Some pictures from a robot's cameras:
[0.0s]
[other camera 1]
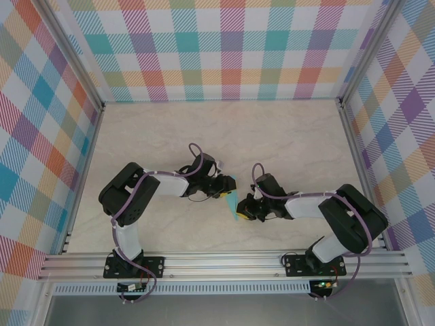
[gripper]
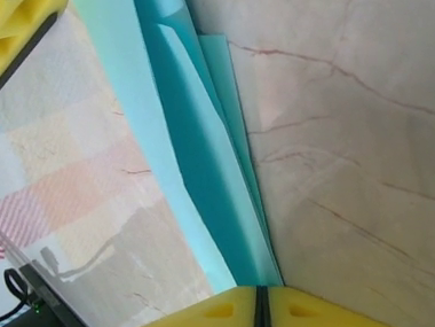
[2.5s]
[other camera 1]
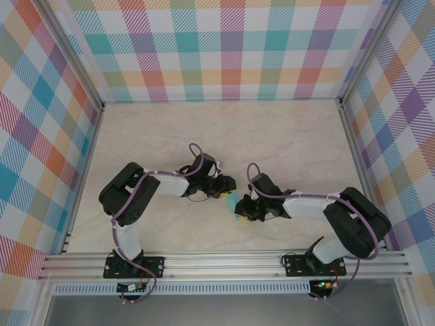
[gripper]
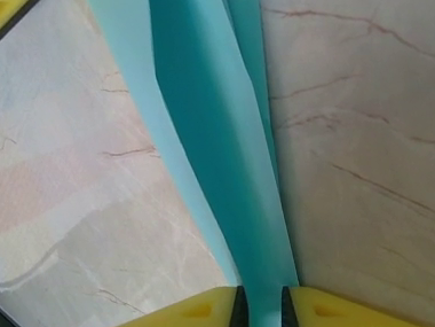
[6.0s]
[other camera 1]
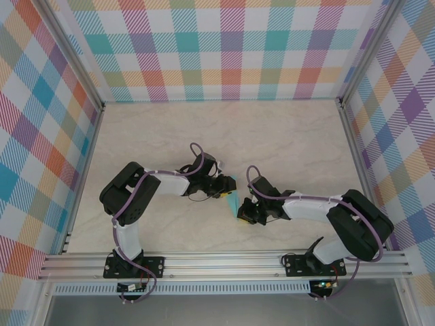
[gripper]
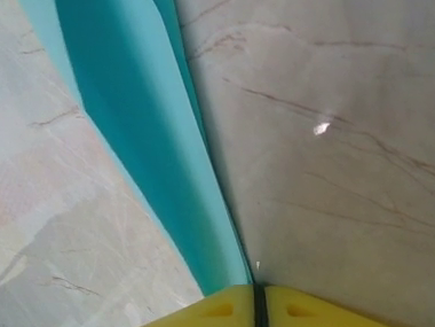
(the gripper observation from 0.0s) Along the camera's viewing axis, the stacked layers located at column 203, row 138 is 8.1 centimeters out.
